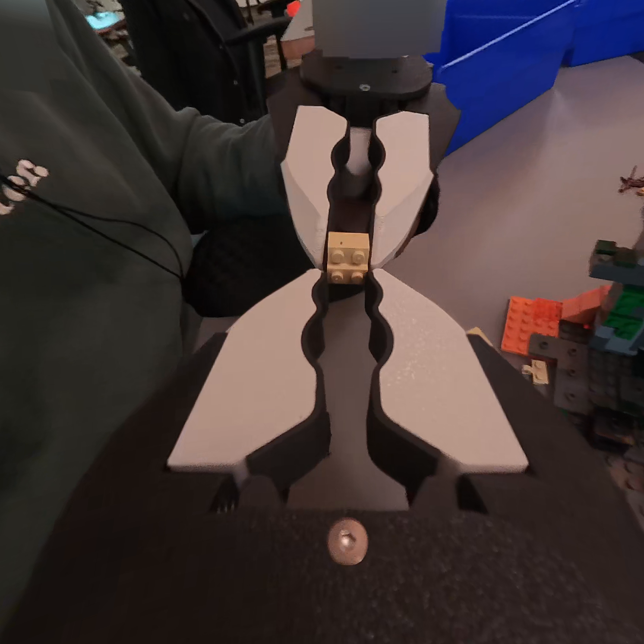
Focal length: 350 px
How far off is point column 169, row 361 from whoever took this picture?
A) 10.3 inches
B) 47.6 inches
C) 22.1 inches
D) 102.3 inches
A) 10.3 inches
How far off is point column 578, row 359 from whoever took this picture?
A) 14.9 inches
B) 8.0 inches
B) 8.0 inches
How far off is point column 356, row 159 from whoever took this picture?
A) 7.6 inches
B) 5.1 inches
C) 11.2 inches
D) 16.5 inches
A) 7.6 inches
